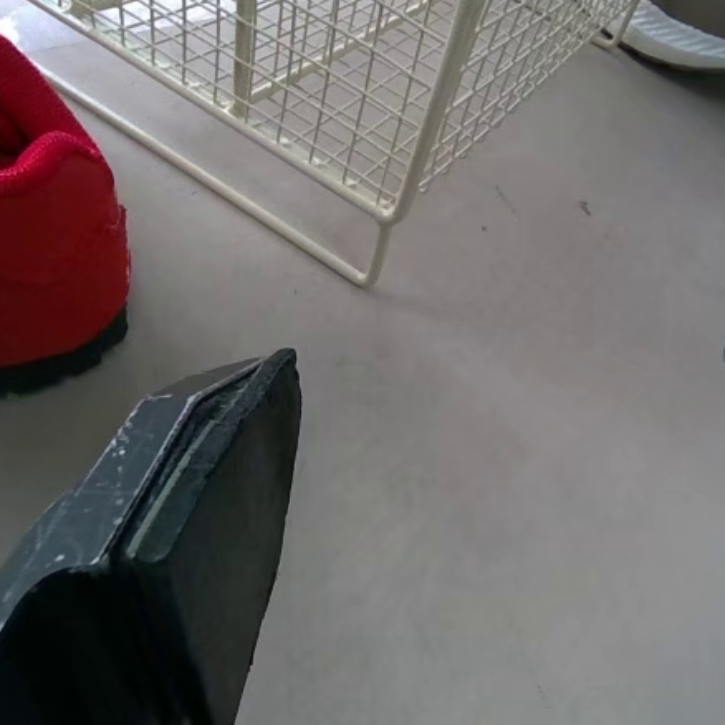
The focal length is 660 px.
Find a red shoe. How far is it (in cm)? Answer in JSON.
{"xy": [10, 244], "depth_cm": 12.8}
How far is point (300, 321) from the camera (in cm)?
19.7
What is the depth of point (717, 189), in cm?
31.2
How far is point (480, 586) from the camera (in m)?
0.165
